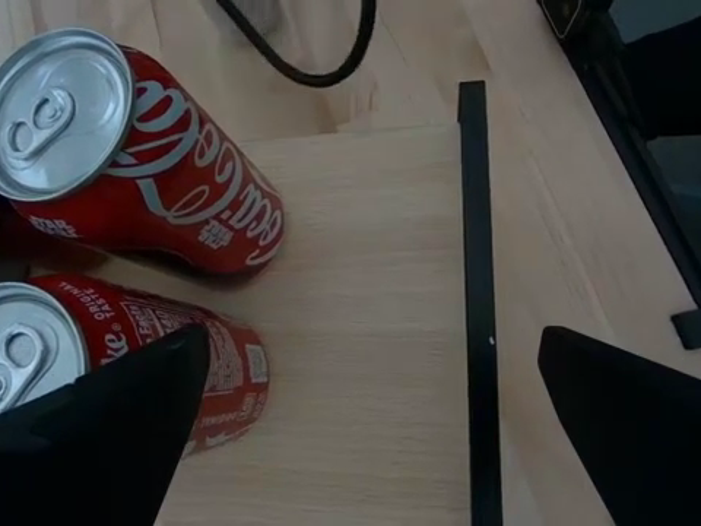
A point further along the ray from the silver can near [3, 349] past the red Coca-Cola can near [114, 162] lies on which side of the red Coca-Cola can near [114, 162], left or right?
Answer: Right.
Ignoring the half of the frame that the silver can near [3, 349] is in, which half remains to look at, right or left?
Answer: Right.
